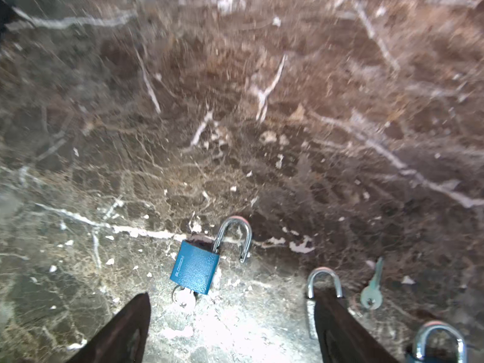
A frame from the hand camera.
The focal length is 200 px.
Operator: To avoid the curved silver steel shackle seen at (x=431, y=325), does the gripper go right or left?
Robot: left
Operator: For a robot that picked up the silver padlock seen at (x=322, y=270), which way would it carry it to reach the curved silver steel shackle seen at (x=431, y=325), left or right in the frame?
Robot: right
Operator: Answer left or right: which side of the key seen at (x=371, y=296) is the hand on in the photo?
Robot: left
